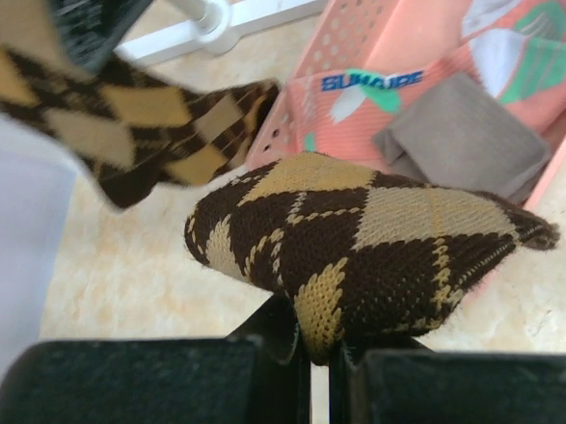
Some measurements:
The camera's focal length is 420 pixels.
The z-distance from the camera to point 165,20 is 55.4 cm.
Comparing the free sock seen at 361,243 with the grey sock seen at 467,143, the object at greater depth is the grey sock.
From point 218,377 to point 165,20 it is 60.1 cm.
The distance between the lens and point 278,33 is 46.3 cm.
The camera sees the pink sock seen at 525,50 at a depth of 29.7 cm.
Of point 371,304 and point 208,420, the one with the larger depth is point 371,304.
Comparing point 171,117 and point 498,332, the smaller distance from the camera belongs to point 171,117.
